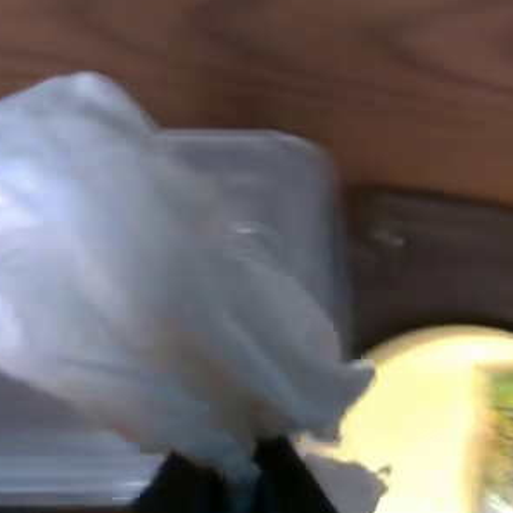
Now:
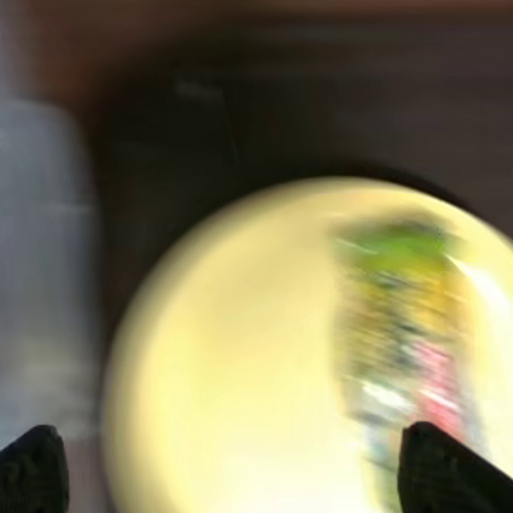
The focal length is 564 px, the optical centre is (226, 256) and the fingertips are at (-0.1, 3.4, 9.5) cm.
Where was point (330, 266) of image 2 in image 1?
[473, 395]
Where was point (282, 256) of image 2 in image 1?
[437, 381]
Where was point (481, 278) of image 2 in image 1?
out of view
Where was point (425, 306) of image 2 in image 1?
out of view
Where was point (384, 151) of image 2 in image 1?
out of view
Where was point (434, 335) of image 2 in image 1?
out of view
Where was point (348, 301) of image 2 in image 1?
[483, 425]
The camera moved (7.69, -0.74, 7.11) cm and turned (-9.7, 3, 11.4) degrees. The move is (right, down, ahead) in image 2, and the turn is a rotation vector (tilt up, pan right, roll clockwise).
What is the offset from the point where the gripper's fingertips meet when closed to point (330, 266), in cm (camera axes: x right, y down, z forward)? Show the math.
In image 1: (473, 395)
Lens distortion: small
Without the rotation = (473, 395) rotated by (9.7, -3, -11.4) degrees = (447, 249)
Disparity in x = 447 - 330 = 117 px
Pixels from centre = 447 - 226 = 221 px
Depth = (focal length * move right - pixels from centre * move ahead) / disparity = (564 * 7.69 - 221 * 7.11) / 117 = (4337.16 - 1571.31) / 117 = 2765.85 / 117 = 23.6 cm
Right of the camera = (x - centre x) * depth / focal length = (330 - 226) * 23.6 / 564 = 4.4 cm
Down from the camera = (y - centre y) * depth / focal length = (266 - 256) * 23.6 / 564 = 0.4 cm
Offset = (right, down, depth) - fingertips = (4.4, 0.4, 23.6) - (-0.1, 3.4, 9.5) = (4.5, -3.0, 14.1) cm
Between the fingers? no
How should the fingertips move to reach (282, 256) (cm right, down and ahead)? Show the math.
In image 1: (437, 381)
Lens distortion: small
Without the rotation = (437, 381) rotated by (9.7, -3, -11.4) degrees = (411, 243)
Disparity in x = 411 - 282 = 129 px
Pixels from centre = 411 - 226 = 185 px
Depth = (focal length * move right - pixels from centre * move ahead) / disparity = (564 * 7.69 - 185 * 7.11) / 129 = (4337.16 - 1315.35) / 129 = 3021.81 / 129 = 23.4 cm
Right of the camera = (x - centre x) * depth / focal length = (282 - 226) * 23.4 / 564 = 2.3 cm
Down from the camera = (y - centre y) * depth / focal length = (256 - 256) * 23.4 / 564 = 0.0 cm
Offset = (right, down, depth) - fingertips = (2.3, 0.0, 23.4) - (-0.1, 3.4, 9.5) = (2.4, -3.4, 13.9) cm
Between the fingers? no
